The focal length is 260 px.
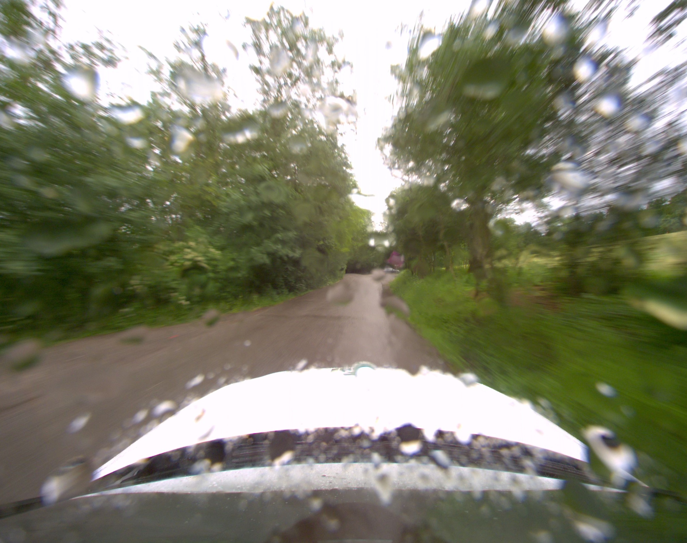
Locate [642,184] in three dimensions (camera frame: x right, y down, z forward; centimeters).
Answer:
(601, -172, 525)

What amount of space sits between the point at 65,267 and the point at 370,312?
10338 millimetres

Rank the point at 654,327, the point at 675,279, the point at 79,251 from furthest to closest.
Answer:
1. the point at 79,251
2. the point at 675,279
3. the point at 654,327

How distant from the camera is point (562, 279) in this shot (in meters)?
5.83

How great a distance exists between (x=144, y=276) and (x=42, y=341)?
3414 millimetres

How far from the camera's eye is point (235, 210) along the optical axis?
1092 centimetres

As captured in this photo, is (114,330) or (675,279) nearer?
(675,279)

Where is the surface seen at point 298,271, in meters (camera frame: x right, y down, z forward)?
(-3.07, 0.11, 15.71)

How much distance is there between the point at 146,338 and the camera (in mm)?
7531

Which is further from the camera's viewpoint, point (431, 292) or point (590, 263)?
point (431, 292)

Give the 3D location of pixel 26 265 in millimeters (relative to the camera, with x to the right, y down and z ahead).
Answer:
(-8871, -136, 7083)

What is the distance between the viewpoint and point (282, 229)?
49.0 ft

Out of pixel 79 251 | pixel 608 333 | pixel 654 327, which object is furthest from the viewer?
pixel 79 251

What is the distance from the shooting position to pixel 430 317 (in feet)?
27.9

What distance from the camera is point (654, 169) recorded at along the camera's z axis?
4.73m

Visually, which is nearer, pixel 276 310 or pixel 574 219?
pixel 574 219

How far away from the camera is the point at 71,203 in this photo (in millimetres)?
8289

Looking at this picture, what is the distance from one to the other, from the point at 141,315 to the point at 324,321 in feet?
23.1

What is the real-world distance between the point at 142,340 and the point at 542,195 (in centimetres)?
1218

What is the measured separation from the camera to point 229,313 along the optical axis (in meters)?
10.9

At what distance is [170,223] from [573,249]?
1352 cm

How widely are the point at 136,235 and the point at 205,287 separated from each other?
3.66 m

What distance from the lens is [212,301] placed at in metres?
10.8
